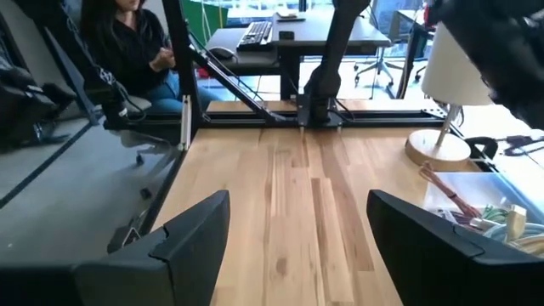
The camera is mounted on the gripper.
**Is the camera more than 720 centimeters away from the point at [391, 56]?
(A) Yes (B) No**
B

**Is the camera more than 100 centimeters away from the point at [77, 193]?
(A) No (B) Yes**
B

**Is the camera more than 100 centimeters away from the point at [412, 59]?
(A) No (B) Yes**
B

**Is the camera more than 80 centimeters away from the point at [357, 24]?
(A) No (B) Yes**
B

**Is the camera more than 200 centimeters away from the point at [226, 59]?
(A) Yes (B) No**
B

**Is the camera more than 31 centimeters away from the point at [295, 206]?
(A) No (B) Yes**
B

